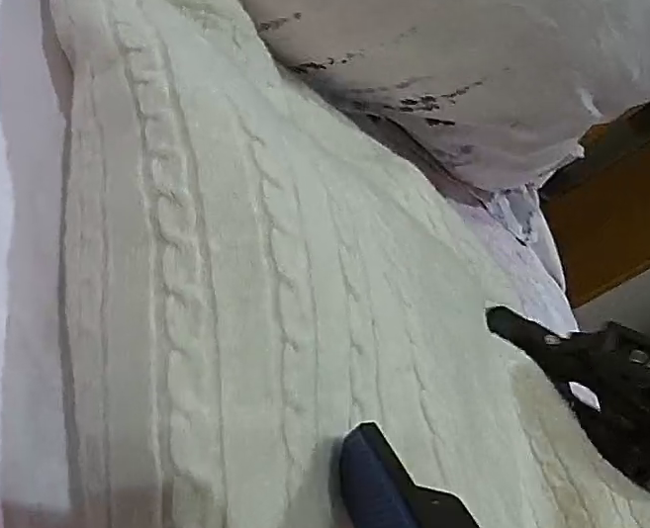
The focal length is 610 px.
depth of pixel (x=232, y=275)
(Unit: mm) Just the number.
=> 127
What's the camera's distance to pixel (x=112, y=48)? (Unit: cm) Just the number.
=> 14.7
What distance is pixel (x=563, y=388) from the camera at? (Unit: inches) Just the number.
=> 11.1
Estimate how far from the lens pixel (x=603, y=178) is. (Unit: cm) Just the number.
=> 167.5
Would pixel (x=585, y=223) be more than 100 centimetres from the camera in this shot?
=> yep
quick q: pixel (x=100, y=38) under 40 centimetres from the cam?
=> yep
